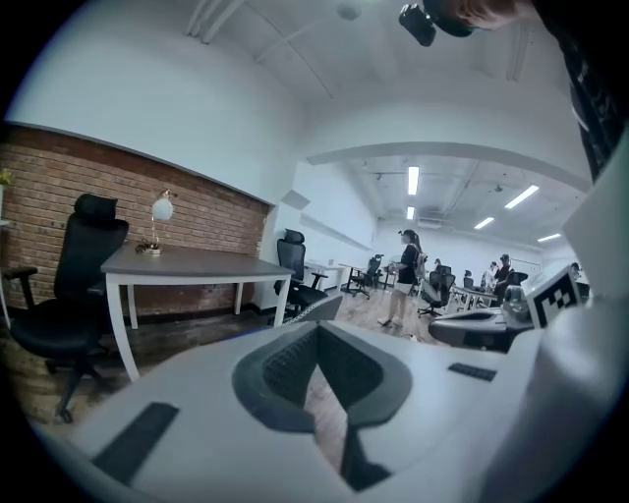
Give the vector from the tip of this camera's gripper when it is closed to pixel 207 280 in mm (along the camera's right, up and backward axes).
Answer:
(-557, -103, -549)

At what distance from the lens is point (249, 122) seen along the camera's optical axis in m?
1.188

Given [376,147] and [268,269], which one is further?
[376,147]

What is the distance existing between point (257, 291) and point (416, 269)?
7.727 feet

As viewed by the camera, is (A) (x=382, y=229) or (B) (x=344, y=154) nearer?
(B) (x=344, y=154)

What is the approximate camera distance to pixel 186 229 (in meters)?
1.082

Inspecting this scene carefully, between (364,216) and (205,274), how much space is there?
456.8 cm

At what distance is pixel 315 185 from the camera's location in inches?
92.64

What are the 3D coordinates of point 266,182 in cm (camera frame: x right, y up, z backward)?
(-54.6, 78.3, -156.9)

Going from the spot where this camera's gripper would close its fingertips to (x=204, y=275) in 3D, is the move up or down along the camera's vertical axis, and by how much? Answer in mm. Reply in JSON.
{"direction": "down", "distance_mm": 74}

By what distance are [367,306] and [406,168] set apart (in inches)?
122.71

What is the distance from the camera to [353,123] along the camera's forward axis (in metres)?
1.359

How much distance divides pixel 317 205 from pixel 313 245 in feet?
2.407

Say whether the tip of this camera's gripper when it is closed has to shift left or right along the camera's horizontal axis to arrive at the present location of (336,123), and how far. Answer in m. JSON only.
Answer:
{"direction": "right", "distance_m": 0.268}

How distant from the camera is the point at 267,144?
144.7 centimetres

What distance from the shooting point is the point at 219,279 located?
0.714m

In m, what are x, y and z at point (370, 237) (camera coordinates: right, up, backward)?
(2.108, 0.491, -5.382)

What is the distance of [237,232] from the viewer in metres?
1.524

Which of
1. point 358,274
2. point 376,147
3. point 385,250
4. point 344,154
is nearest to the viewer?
point 376,147

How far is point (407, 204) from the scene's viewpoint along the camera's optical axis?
4.554m

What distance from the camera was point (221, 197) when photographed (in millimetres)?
1301

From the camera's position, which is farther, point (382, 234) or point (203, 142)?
point (382, 234)

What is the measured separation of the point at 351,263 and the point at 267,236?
3402 millimetres

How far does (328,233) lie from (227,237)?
2.152 m

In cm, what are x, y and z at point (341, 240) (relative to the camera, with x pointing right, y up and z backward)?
(69.9, 25.7, -374.9)

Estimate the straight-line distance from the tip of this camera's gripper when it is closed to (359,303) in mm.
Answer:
3233

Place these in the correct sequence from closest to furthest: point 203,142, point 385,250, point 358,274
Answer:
1. point 203,142
2. point 358,274
3. point 385,250
